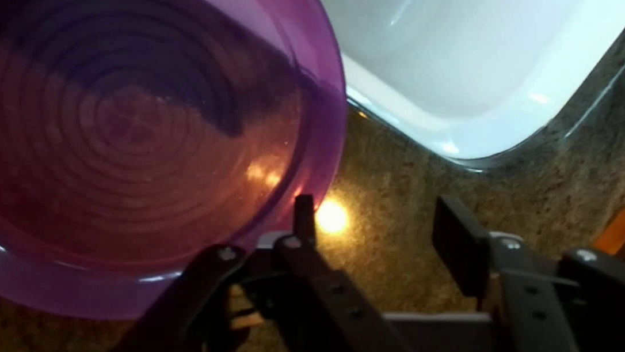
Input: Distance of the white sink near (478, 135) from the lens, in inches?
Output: It's 9.7 in away.
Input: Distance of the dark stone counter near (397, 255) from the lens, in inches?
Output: It's 9.5 in away.
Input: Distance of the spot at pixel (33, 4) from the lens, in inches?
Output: It's 6.0 in away.
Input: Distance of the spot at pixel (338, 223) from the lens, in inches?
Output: It's 8.7 in away.
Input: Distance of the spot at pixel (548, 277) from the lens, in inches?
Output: It's 4.5 in away.
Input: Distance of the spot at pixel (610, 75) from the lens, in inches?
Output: It's 10.6 in away.
